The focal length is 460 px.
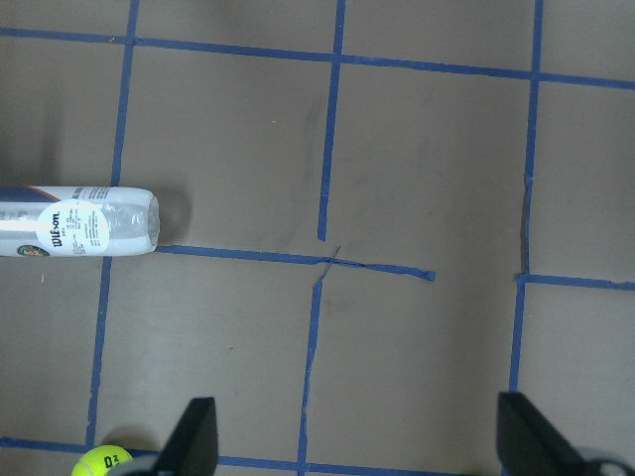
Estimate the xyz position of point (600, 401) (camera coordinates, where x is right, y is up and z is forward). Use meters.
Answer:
(0.331, -0.190, 0.538)

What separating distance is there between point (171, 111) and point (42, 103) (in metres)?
0.151

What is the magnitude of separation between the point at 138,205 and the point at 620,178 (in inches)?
21.66

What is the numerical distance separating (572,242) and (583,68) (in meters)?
0.207

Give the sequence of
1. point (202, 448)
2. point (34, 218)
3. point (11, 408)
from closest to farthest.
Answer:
1. point (202, 448)
2. point (34, 218)
3. point (11, 408)

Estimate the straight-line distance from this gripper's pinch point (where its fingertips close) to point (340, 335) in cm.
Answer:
37.8

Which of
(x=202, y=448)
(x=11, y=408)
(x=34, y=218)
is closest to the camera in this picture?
(x=202, y=448)

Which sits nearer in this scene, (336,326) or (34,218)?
(34,218)

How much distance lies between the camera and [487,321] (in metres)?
0.538

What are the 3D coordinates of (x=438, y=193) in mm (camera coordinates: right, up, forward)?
(140, 54, 539)

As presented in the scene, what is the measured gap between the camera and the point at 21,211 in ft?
1.519

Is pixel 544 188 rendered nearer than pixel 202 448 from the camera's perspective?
No

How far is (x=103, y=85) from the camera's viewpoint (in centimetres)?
53.6

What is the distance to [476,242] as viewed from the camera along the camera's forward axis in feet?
1.768

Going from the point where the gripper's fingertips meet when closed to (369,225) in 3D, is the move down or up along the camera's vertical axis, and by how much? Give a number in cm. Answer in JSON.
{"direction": "up", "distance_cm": 7.4}

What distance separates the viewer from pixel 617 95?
54.4 cm

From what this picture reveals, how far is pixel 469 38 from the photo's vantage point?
54.3 cm

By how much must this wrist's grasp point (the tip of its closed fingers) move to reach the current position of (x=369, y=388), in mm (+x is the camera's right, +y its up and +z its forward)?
(47, -115, 374)

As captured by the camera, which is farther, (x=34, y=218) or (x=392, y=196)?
(x=392, y=196)

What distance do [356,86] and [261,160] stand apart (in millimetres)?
141

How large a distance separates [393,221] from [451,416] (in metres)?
0.237

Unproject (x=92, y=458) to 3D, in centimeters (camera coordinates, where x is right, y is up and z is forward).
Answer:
(-23.7, -23.0, 48.1)

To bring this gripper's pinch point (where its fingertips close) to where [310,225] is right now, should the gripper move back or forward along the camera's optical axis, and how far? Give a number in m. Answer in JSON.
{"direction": "forward", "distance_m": 0.376}

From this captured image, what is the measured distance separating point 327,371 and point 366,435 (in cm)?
8.7

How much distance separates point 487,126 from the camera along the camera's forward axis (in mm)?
541

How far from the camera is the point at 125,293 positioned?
0.533 meters

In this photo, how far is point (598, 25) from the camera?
0.545m
